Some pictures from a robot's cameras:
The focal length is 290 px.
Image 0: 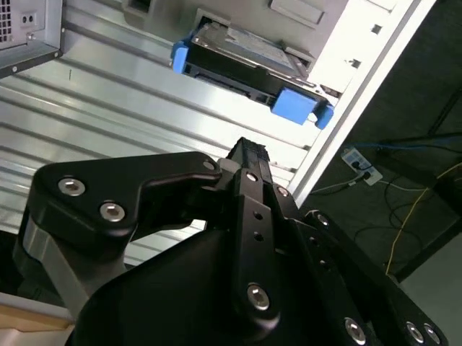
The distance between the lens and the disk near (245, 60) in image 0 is 7.5 inches.
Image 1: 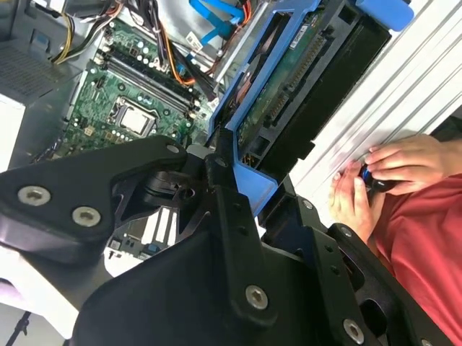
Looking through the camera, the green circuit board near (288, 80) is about 4.8 inches away.
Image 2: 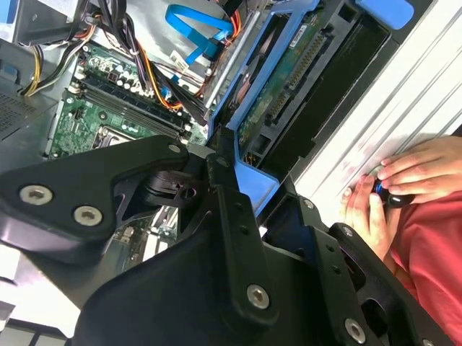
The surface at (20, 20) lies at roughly 8.2 inches from the camera.
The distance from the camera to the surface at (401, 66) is 15.8 inches.
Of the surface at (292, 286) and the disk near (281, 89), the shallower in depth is the surface at (292, 286).
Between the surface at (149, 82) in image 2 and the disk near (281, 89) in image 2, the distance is 9.6 inches.
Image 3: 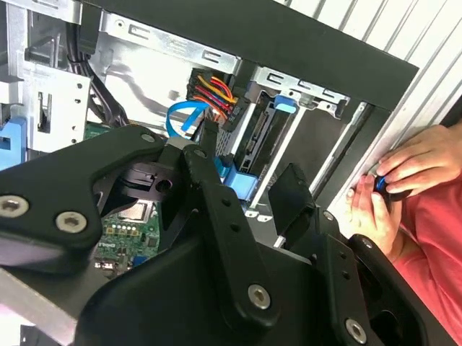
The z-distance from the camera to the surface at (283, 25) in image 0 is 11.9 inches.
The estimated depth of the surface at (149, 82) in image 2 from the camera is 13.1 inches.
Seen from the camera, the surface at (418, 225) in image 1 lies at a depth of 27.3 inches.
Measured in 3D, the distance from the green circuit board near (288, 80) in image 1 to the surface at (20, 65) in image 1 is 14.9 inches.
